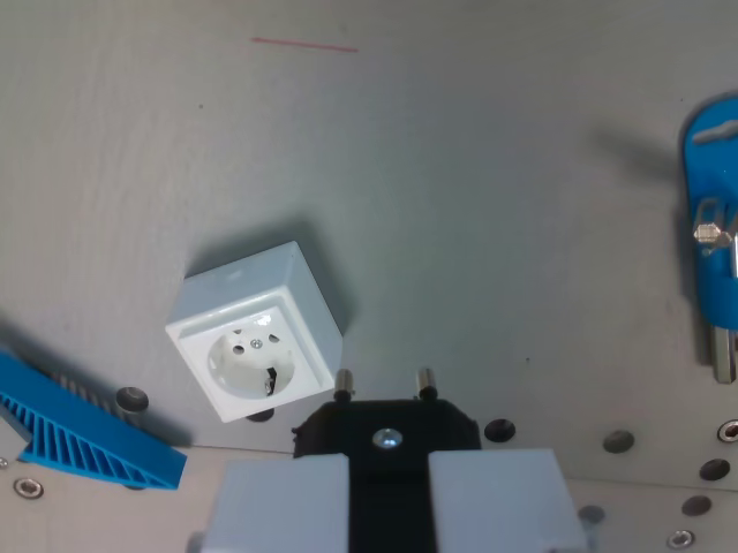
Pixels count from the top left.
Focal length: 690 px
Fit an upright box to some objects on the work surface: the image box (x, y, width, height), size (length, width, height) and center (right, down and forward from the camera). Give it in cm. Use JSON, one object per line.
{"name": "white power socket", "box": [166, 242, 176, 180], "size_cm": [6.1, 5.9, 5.0], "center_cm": [-5.2, 2.4, 33.5]}

